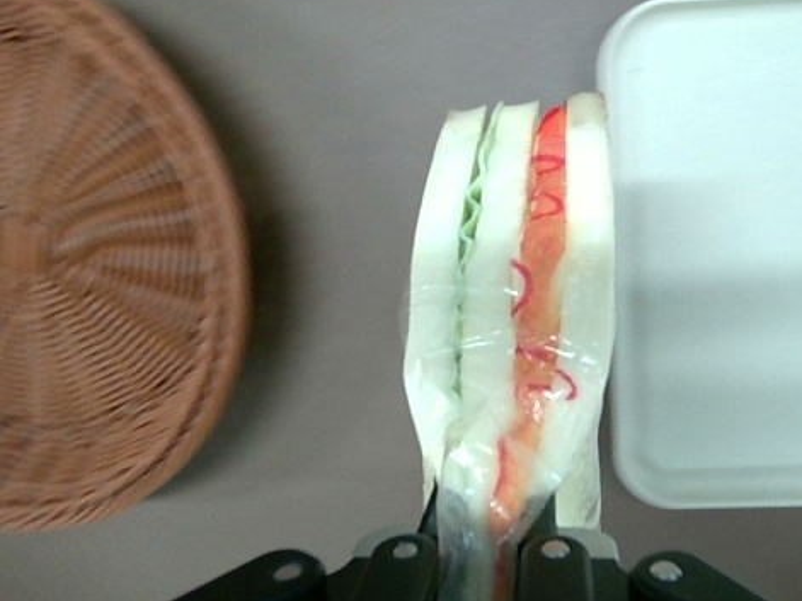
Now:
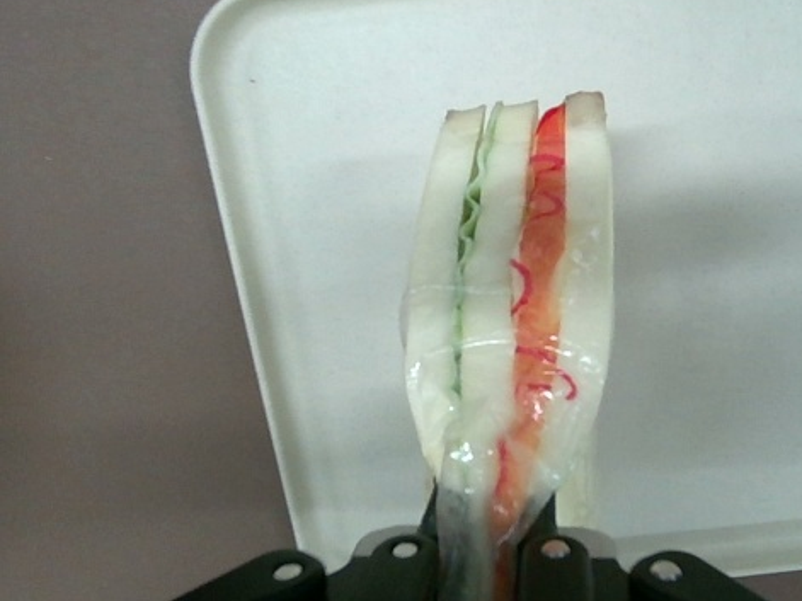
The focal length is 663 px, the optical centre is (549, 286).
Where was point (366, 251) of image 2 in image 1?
[704, 202]
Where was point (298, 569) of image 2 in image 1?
on the gripper
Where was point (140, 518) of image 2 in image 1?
hidden
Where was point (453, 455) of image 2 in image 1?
moved
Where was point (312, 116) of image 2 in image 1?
[679, 95]
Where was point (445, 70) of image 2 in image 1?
[787, 64]
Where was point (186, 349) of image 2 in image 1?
hidden
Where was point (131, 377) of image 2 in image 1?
hidden
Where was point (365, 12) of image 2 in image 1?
[732, 18]
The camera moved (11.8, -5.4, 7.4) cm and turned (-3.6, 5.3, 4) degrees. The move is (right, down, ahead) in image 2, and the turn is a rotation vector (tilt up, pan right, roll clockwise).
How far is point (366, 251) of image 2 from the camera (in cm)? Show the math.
In image 1: (704, 202)
Lens distortion: small
Without the rotation = (704, 202) rotated by (3.6, -5.3, -4) degrees = (634, 153)
Parallax in x = 634 - 366 = 268 px
Pixels from centre = 634 - 549 = 85 px
Depth = (focal length × move right - pixels from centre × move ahead) / parallax = (663 × 11.8 - 85 × 7.4) / 268 = (7823.4 - 629) / 268 = 7194.4 / 268 = 26.8 cm
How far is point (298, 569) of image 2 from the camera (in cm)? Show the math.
In image 1: it moves with the camera, so can't triangulate
Depth by eye ≈ 10.9 cm
